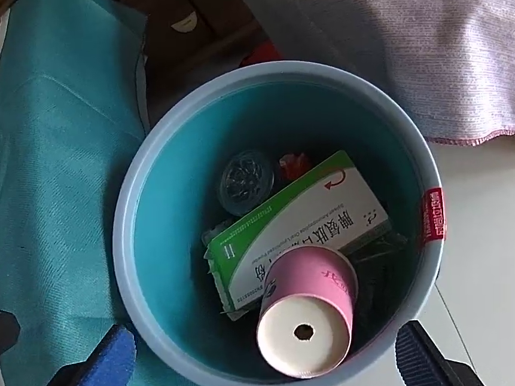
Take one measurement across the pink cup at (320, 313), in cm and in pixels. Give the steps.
Actual span: about 5.0 cm
Edges: (261, 306), (352, 317)
Span in pixels = sqrt((352 - 261)^2 + (317 - 306)^2) = 92 px
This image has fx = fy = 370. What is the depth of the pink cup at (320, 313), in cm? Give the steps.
Depth = focal length * actual span / span in pixels = 370 * 5.0 / 92 = 20.1 cm
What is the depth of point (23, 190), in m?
0.244
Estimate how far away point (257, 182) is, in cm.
32.5
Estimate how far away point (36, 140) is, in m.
0.256
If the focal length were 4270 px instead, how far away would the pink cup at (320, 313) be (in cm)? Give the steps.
Depth = focal length * actual span / span in pixels = 4270 * 5.0 / 92 = 232.1 cm
